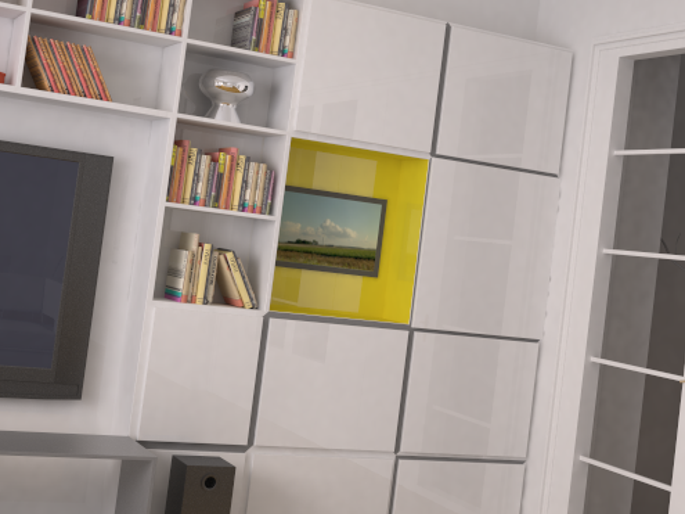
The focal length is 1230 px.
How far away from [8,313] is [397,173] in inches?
78.3

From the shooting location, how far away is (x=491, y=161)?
19.6 ft

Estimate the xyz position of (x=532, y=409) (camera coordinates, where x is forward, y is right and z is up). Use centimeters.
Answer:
(617, 95, -76)

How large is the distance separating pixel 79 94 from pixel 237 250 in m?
1.07

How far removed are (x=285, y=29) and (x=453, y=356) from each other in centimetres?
175

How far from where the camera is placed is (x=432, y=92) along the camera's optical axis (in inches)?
229

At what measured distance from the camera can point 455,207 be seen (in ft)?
19.3

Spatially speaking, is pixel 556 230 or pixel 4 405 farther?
pixel 556 230

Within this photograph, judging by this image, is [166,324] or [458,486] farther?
[458,486]

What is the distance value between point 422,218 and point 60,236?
168cm

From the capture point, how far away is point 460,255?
592cm

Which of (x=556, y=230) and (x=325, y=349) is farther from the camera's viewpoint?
(x=556, y=230)

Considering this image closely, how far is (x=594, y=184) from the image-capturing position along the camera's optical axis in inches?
231

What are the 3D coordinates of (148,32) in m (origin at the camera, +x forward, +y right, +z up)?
(5.24, -0.83, 0.96)

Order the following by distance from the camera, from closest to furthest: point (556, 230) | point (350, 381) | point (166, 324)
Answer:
point (166, 324) → point (350, 381) → point (556, 230)

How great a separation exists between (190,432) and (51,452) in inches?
31.1

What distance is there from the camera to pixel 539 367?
616 cm

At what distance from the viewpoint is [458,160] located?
5912 mm

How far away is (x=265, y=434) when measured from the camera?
5.55m

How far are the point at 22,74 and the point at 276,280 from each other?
1500 mm

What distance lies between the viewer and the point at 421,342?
19.2 ft

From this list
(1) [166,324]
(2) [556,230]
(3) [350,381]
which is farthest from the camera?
(2) [556,230]

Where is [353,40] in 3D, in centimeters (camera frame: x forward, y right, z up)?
(562, 5, 100)
